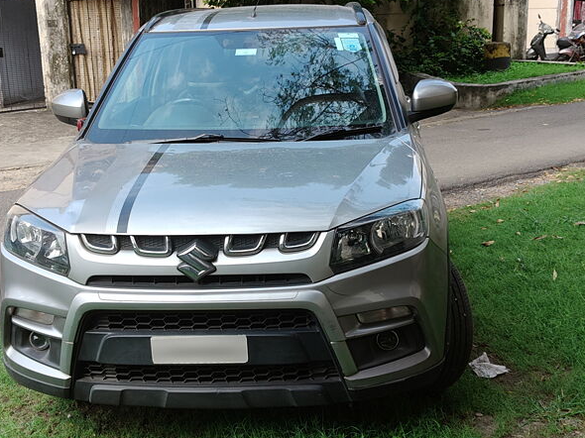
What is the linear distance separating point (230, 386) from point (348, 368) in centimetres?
45

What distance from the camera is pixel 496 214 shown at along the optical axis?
658 cm

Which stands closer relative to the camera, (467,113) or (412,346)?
(412,346)

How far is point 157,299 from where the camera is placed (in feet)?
9.04

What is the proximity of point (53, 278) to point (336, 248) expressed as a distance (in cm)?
107

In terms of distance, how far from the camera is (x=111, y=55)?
51.0 feet

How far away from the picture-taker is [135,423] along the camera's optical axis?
3.41m

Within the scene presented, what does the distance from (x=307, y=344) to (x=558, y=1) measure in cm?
2719

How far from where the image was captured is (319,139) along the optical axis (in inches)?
144

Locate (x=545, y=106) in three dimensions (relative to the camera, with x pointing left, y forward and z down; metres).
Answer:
(-4.60, 13.87, -2.04)

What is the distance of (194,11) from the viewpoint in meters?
4.92

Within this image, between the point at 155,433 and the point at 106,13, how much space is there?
44.2ft

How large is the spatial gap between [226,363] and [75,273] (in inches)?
25.6

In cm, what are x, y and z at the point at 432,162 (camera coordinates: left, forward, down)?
(-173, 940, -70)

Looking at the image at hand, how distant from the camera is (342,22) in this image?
4.43 m

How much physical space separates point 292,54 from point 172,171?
131 cm

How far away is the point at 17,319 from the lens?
3036mm

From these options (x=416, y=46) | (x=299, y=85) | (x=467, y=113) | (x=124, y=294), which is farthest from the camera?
(x=416, y=46)

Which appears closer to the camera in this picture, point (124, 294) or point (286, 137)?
point (124, 294)

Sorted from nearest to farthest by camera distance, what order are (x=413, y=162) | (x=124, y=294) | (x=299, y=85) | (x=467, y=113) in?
1. (x=124, y=294)
2. (x=413, y=162)
3. (x=299, y=85)
4. (x=467, y=113)

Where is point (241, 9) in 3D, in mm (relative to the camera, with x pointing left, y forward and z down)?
(327, 4887, -1345)

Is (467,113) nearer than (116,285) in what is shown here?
No

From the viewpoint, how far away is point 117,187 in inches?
123
